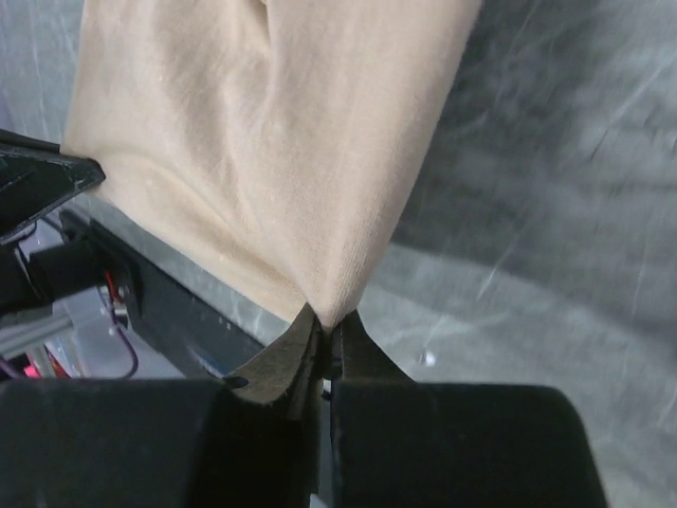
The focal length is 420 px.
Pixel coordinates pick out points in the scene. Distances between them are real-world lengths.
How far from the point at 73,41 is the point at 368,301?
1.157 ft

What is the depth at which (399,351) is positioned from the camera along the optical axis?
225mm

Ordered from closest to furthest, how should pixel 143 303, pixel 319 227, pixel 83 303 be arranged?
pixel 319 227 < pixel 143 303 < pixel 83 303

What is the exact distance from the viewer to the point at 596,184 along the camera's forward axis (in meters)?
0.136

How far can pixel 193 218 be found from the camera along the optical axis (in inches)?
8.19

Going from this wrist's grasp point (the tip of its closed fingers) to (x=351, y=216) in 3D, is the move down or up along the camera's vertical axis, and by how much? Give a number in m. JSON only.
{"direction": "up", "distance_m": 0.030}

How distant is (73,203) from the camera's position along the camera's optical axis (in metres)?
0.525

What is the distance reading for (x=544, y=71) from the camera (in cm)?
13.5

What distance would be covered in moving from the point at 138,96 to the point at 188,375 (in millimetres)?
320

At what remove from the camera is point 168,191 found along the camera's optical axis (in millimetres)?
216

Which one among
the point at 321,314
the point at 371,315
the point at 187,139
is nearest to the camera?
the point at 321,314

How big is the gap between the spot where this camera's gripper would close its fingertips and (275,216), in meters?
0.041

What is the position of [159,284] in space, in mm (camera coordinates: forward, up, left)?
(416, -33, 188)

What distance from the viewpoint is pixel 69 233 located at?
0.533 m

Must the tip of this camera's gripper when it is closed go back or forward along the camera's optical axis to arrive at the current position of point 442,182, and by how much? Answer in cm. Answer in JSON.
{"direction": "forward", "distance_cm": 2.4}

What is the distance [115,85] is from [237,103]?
0.090 meters

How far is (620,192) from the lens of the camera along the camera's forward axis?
0.132 m

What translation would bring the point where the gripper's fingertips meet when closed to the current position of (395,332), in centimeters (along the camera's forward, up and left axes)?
(7.3, -2.5, -3.1)

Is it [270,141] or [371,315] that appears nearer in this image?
[270,141]

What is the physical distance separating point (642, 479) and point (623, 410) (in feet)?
0.102

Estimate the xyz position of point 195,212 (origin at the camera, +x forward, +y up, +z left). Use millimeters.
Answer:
(208, 20, 76)

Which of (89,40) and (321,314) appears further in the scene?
(89,40)

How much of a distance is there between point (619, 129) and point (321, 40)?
10.7cm

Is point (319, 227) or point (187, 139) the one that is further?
point (187, 139)

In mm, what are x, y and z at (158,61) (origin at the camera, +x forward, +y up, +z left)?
(202, 93, 92)

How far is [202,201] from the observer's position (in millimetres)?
205

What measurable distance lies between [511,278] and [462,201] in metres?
0.037
